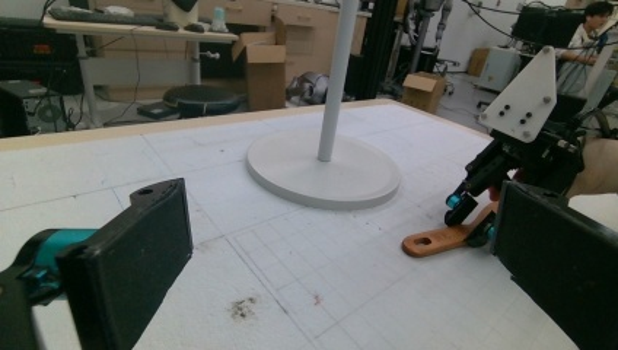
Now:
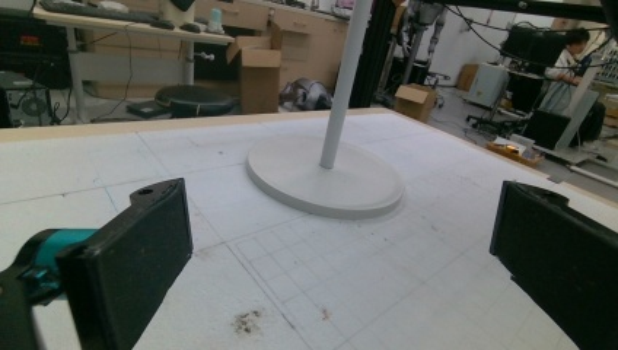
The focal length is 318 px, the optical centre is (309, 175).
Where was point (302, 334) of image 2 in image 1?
[294, 318]
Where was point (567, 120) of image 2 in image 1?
[583, 101]
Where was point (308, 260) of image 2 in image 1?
[303, 250]
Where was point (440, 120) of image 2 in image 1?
[450, 107]
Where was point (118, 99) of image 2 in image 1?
[128, 102]
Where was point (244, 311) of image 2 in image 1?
[240, 298]
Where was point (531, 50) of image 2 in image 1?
[543, 31]
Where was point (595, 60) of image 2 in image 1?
[612, 37]
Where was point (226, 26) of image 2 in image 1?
[231, 24]
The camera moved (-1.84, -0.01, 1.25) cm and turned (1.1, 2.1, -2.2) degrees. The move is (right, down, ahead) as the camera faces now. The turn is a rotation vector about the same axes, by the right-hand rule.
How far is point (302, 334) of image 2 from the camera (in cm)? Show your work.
Same point in image 1: (294, 318)
Lens distortion: small
Without the rotation = (294, 318) rotated by (-1.1, -2.1, 2.2) degrees = (276, 325)
Disparity in x = 276 - 302 = -26 px
Pixels from centre = 276 - 309 = -33 px
Depth = (focal length · move right - pixels from centre · move ahead) / disparity = (318 · (-1.84) - (-33) · 1.25) / (-26) = (-585.12 - (-41.25)) / (-26) = -543.87 / (-26) = 20.9 cm
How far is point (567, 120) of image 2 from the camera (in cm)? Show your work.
Same point in image 1: (583, 101)
Lens distortion: small
Without the rotation = (583, 101) rotated by (-1.1, -2.1, 2.2) degrees = (565, 120)
Disparity in x = 565 - 567 = -2 px, too small to triangulate
Depth by eye ≈ 300.1 cm
